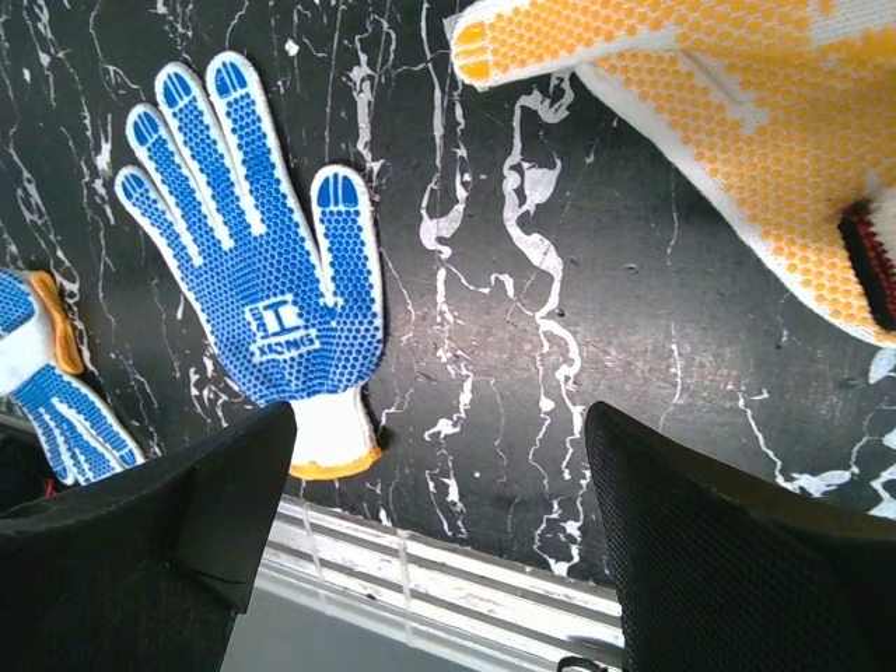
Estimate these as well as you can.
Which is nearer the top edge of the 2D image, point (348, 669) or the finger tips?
the finger tips
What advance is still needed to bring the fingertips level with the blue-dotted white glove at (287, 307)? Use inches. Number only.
4.5
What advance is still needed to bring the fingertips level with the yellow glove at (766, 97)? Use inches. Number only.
3.4
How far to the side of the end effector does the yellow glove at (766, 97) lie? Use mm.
101 right
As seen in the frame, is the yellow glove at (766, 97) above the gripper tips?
yes
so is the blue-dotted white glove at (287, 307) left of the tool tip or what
yes
